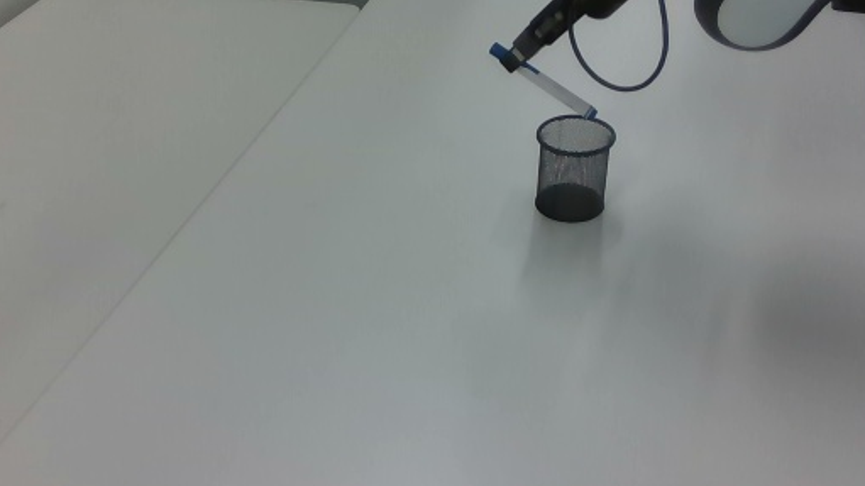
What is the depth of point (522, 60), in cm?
117.1
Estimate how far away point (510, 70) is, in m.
1.181
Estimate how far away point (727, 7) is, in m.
0.924
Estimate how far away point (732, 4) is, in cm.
92.0
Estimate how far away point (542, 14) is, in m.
1.120
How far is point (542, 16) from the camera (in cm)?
112.1
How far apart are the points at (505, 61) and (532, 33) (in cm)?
9.1
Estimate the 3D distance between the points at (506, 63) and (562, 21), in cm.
10.4
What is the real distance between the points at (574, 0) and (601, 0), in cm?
2.8
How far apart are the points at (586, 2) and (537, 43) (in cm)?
6.5
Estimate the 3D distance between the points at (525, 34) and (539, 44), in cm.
2.0
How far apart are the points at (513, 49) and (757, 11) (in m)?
0.310
